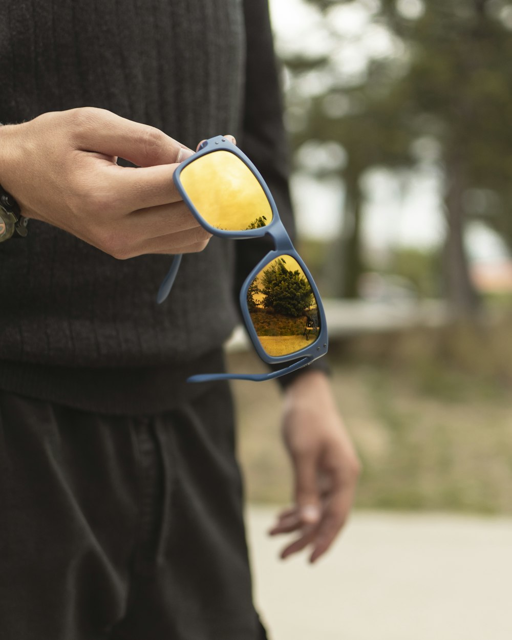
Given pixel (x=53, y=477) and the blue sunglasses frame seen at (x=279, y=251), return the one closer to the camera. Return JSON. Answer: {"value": "blue sunglasses frame seen at (x=279, y=251)"}
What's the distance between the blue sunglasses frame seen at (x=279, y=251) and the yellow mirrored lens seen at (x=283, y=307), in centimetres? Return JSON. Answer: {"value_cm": 3.3}
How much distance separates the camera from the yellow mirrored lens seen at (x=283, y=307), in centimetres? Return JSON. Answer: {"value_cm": 54.3}
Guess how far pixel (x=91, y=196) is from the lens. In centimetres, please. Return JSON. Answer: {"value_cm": 49.5}
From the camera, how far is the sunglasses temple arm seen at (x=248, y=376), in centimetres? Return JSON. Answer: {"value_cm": 53.6}
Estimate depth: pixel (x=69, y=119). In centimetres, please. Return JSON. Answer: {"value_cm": 50.2}
